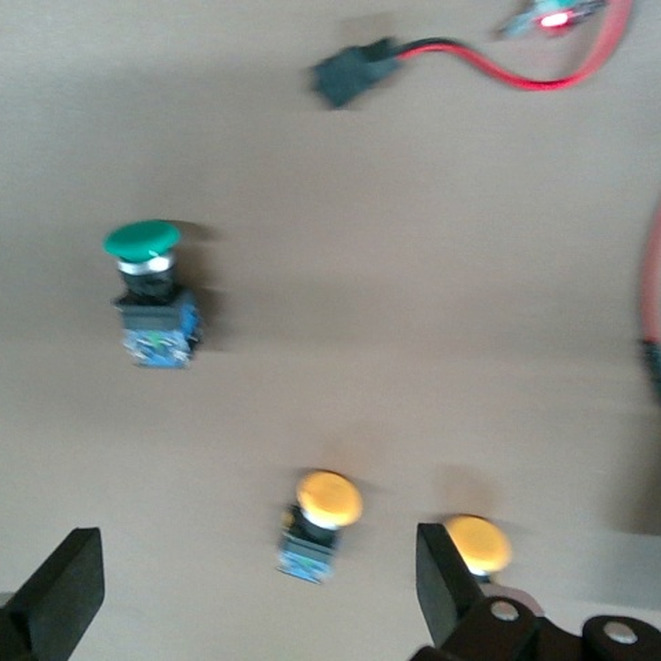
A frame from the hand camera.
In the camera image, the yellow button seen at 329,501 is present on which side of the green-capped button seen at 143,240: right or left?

right

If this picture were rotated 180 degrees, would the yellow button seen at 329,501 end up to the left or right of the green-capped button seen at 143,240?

left

